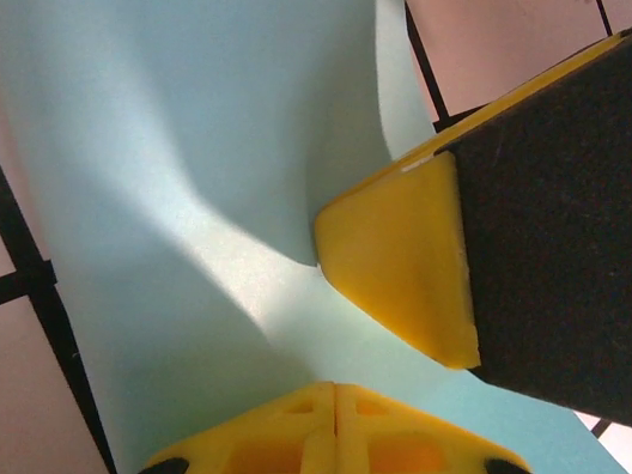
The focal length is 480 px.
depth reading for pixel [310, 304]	3.8 inches.
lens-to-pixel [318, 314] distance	3.8 inches.
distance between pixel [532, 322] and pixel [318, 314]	1.7 inches.
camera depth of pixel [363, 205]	3.1 inches.
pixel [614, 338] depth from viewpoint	2.4 inches.
